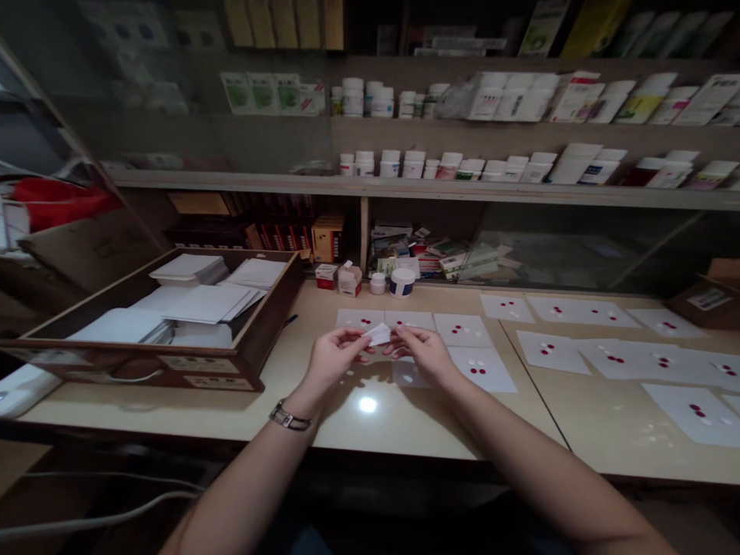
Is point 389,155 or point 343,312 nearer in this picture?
point 389,155

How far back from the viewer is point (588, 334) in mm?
512

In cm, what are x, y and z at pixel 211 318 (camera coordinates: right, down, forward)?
(-26.1, 9.0, 39.6)

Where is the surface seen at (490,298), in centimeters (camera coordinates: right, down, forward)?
(28.8, 6.6, 59.3)

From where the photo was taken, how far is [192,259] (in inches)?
21.07

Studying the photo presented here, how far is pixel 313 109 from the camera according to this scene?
0.42 meters

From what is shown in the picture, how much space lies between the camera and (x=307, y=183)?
435 mm

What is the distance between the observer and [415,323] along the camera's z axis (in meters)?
0.51

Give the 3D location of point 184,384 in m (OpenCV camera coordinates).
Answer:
(-0.281, 0.216, 0.366)

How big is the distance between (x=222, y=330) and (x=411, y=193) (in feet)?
1.48

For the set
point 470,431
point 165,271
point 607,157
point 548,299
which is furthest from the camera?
point 548,299

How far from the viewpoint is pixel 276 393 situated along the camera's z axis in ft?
1.22

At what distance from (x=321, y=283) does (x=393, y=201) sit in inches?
18.02

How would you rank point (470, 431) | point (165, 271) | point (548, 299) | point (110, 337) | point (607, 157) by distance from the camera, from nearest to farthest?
point (470, 431)
point (110, 337)
point (607, 157)
point (165, 271)
point (548, 299)

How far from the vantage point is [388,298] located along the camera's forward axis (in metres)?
0.58

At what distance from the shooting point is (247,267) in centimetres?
53.8

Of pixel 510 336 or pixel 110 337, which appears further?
pixel 510 336

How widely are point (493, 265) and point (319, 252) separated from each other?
0.46 m

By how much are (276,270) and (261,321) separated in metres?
0.19

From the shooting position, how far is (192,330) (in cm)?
41.2

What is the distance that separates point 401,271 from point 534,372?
33.5 centimetres

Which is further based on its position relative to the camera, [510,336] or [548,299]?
[548,299]

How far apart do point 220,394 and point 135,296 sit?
0.31m
